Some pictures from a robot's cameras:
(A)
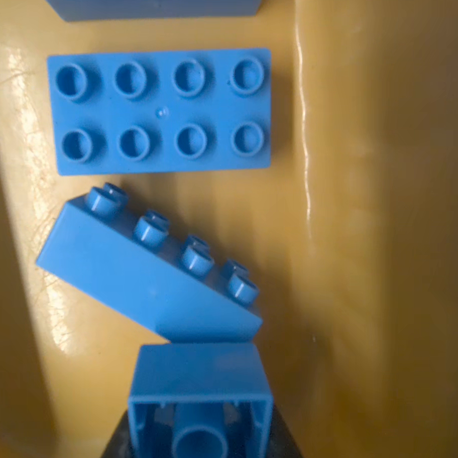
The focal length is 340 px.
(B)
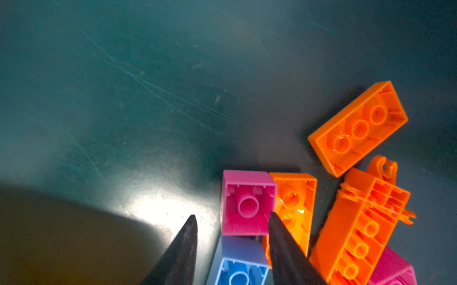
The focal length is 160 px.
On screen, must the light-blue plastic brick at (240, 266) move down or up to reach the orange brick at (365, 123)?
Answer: Up
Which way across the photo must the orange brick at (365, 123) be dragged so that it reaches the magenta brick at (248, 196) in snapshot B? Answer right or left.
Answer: Left
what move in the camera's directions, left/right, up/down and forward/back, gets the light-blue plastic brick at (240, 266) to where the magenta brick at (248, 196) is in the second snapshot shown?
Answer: Right by 0.5 cm, up by 4.4 cm, back by 0.5 cm
